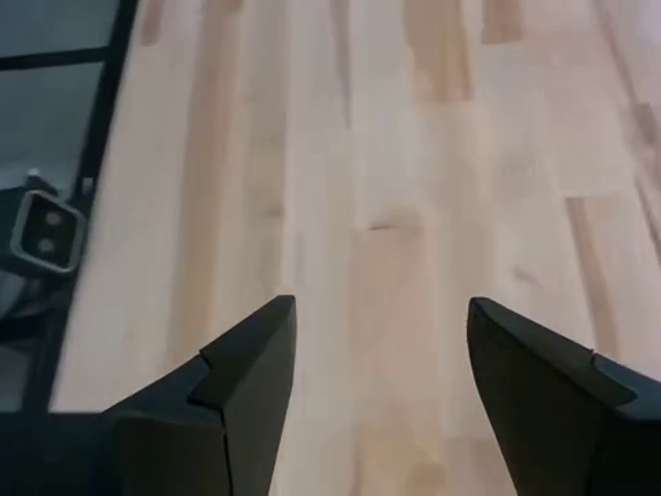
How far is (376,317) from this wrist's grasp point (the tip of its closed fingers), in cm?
15.5

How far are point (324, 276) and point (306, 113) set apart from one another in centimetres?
12.4

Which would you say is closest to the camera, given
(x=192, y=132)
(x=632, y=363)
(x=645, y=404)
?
(x=645, y=404)

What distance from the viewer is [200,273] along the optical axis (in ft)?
0.954

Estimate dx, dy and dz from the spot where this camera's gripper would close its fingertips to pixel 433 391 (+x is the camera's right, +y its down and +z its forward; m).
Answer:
(0.041, 0.060, 0.132)

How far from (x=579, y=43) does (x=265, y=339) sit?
33.5 cm

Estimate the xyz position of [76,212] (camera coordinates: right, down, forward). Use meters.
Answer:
(-0.168, -0.023, 0.303)

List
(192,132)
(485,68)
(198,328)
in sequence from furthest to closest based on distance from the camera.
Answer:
(192,132)
(485,68)
(198,328)

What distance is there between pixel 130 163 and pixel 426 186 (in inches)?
8.46

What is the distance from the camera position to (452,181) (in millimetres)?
284

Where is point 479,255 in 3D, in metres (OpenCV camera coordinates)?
(0.089, 0.004, 0.264)

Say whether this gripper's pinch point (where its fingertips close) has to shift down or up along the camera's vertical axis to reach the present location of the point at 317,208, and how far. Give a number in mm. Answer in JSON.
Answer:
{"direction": "up", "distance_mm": 44}

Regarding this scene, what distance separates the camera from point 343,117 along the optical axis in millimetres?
317

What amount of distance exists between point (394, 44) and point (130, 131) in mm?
211

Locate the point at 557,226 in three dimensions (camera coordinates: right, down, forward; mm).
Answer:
(136, -13, 262)

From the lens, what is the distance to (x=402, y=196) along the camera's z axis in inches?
11.29

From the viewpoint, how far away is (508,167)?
0.281 metres

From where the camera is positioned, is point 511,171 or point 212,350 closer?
point 212,350

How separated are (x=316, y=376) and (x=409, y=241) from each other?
0.320 ft

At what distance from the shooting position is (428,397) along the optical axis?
24.0cm

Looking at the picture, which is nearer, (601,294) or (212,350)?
(212,350)

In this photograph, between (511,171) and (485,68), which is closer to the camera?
(511,171)

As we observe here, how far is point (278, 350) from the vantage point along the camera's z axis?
0.085m

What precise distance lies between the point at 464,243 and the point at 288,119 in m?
0.154

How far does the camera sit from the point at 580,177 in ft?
0.888

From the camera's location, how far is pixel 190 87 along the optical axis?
351 millimetres

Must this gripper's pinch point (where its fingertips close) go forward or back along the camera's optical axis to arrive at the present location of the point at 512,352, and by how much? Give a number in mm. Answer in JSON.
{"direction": "back", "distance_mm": 26}
